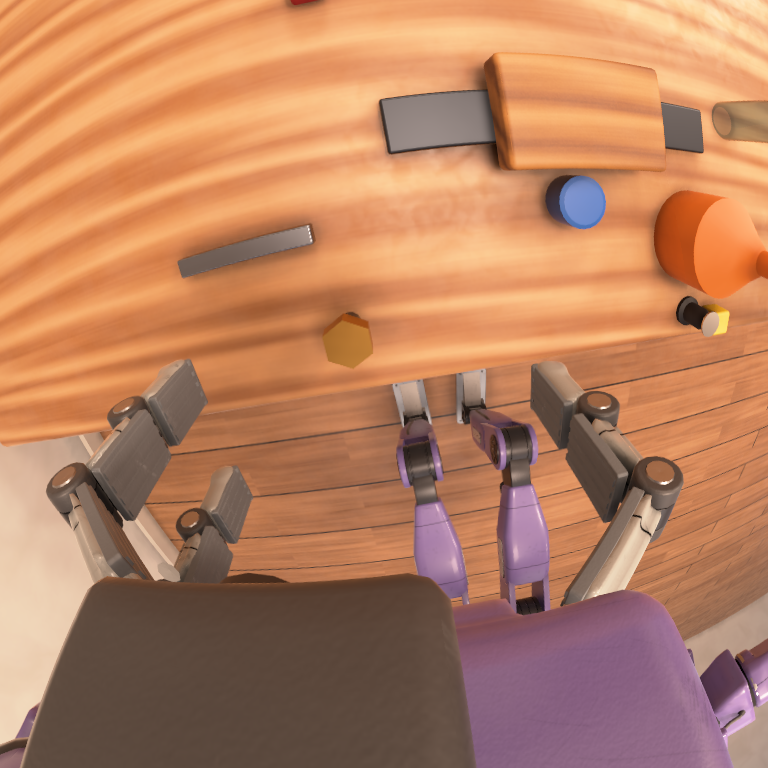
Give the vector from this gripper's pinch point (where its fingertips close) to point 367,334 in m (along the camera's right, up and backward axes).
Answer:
(-0.008, 0.051, -0.161)

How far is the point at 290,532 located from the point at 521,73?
1.728 m

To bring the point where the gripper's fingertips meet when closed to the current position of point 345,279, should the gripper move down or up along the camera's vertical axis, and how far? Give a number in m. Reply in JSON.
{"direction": "up", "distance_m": 0.106}

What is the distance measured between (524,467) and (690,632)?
515.0cm

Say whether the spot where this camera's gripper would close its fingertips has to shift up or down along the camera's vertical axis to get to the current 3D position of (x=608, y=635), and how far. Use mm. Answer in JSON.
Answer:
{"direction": "down", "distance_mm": 17}

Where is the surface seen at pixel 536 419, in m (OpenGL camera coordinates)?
(0.555, -0.129, -1.353)

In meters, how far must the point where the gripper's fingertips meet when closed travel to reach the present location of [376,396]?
1.129

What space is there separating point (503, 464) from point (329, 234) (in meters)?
0.632

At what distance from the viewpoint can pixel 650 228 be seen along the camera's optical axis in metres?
0.321

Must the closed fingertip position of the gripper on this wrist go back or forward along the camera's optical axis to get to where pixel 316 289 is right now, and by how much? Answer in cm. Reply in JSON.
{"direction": "forward", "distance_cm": 19.7}

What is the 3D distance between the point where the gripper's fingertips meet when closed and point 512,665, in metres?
0.124

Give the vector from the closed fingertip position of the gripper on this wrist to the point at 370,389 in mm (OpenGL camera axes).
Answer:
(-39, -7, -1115)

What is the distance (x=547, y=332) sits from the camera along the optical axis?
0.378 metres

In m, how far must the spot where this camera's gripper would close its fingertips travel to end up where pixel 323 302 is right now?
0.227

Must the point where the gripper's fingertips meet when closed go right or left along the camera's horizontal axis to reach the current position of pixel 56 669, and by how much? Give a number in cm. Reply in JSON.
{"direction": "left", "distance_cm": 2.0}

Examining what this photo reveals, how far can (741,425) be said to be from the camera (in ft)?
4.761

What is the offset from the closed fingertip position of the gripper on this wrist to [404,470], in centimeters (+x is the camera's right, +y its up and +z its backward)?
(4.7, -16.8, -64.4)

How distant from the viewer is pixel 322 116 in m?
0.274

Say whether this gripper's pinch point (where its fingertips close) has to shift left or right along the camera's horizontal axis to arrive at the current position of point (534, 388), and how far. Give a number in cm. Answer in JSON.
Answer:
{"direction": "right", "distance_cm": 6.3}

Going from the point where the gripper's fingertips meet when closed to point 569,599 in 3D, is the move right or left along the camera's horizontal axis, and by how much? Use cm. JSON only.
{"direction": "right", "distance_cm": 4.3}
